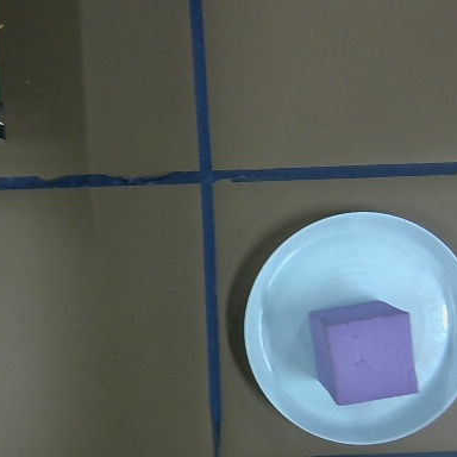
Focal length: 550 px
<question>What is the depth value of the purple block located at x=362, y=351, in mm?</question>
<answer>The camera is 403 mm from the purple block located at x=362, y=351.</answer>
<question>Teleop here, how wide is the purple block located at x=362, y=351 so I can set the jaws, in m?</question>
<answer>0.073 m wide.</answer>
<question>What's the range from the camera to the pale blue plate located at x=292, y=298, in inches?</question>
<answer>Close to 17.8 in.</answer>
